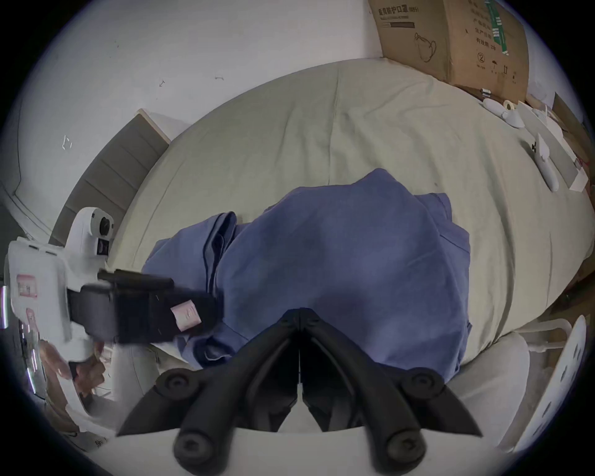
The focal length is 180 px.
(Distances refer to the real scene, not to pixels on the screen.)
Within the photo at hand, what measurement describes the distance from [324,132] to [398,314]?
28.2cm

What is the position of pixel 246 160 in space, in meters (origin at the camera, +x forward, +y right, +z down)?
(0.301, -0.095, -0.146)

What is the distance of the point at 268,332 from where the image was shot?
0.08 meters

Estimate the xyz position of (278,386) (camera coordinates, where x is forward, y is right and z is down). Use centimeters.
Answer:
(6.0, -0.9, 6.6)

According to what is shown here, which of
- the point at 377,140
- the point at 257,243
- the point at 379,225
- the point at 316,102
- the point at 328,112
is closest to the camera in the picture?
the point at 379,225

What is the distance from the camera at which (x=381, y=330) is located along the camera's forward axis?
98 millimetres

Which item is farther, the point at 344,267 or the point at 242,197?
the point at 242,197

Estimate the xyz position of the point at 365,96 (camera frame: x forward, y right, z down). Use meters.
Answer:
(0.290, 0.151, -0.316)

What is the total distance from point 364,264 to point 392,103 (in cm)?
35.1

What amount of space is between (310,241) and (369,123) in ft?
0.80

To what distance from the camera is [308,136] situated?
0.882 ft

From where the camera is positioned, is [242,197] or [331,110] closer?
[242,197]

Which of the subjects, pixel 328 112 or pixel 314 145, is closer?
pixel 314 145

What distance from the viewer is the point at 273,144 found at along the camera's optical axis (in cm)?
29.4

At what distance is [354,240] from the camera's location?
0.428 feet

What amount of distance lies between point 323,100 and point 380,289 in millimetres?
426

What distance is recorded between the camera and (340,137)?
24.0cm

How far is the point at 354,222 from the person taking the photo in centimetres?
13.6

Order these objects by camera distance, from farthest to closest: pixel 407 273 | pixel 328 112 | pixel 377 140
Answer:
pixel 328 112 → pixel 377 140 → pixel 407 273

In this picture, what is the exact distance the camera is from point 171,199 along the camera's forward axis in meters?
0.37

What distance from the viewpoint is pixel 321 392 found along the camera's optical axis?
0.06m

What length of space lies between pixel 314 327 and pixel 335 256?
6.5 centimetres

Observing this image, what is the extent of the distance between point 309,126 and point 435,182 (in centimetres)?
23.6
